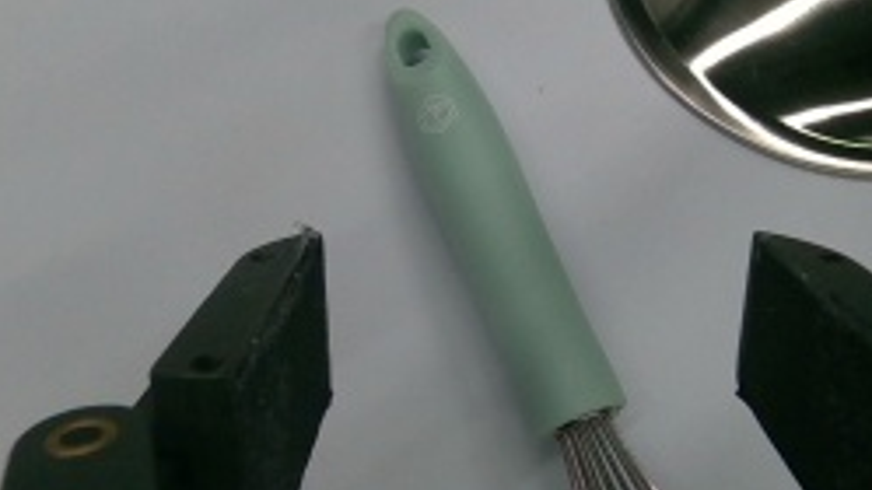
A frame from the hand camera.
Q1. Is the mint-green handle's width bigger than 1 cm? True or false?
A1. true

